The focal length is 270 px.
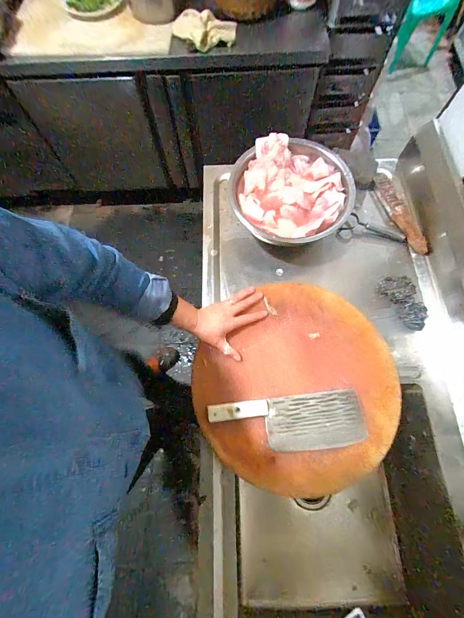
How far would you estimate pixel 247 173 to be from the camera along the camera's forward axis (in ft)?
2.203

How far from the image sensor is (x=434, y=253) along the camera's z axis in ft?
2.212

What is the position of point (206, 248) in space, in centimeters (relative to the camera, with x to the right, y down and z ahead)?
(-6.3, -15.2, 67.3)

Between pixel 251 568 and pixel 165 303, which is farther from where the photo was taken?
pixel 251 568

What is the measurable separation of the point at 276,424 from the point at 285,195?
1.725 feet

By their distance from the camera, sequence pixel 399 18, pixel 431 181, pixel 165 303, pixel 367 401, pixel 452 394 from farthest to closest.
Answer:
pixel 399 18 > pixel 431 181 > pixel 452 394 > pixel 367 401 > pixel 165 303

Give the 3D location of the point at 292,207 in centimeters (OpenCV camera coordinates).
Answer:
(14.7, -24.5, 65.3)

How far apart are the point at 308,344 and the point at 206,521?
382mm

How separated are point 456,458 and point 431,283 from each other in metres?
0.390

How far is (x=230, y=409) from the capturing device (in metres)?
0.506

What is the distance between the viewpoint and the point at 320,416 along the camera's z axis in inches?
20.49

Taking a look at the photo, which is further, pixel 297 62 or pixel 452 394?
pixel 297 62

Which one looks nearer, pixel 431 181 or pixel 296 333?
pixel 296 333

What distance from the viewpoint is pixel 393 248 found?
2.231 feet

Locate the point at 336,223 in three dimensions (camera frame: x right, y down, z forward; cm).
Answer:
(23.8, -19.4, 61.3)

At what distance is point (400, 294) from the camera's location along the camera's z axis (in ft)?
2.035

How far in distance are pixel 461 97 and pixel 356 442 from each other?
815 millimetres

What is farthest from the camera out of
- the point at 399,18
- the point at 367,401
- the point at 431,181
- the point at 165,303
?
the point at 399,18

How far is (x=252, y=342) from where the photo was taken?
1.887 ft

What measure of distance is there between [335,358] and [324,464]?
20.1 cm

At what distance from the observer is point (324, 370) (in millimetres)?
557

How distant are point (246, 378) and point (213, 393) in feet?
0.237

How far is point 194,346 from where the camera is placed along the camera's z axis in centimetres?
53.7
